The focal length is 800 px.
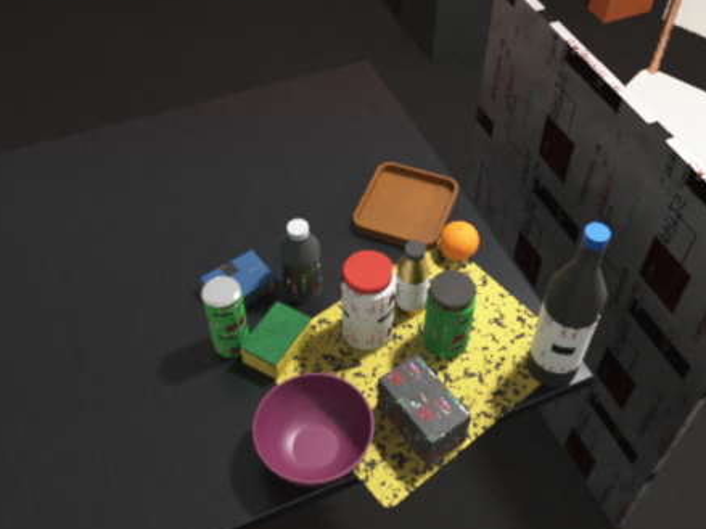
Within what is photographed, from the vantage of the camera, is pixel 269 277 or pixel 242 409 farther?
pixel 269 277

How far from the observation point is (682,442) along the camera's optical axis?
2.08 metres

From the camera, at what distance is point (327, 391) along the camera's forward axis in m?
1.12

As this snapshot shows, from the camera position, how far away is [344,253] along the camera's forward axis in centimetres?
132.3

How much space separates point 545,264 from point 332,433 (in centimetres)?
90.1

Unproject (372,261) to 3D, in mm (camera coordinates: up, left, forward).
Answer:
(5, -27, 1116)

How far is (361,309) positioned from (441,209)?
33.6 centimetres

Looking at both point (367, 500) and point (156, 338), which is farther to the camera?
point (367, 500)

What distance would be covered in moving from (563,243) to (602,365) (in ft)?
0.93

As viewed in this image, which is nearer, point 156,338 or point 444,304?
point 444,304

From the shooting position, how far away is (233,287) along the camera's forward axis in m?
1.11

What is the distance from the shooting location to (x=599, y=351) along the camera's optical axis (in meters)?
1.74

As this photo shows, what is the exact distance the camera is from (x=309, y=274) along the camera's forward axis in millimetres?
1210

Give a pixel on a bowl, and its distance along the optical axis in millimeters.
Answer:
(312, 430), 1118 millimeters

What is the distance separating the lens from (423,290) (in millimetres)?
1198

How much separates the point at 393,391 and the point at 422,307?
0.20 meters

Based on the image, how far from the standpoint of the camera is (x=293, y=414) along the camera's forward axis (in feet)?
3.68

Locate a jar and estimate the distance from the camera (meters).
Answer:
(449,314), 1.103 meters

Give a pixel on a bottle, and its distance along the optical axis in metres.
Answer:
(570, 312), 1.022 metres

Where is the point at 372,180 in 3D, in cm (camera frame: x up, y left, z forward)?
(14.7, -3.4, 139.9)

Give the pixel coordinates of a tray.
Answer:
(406,206)
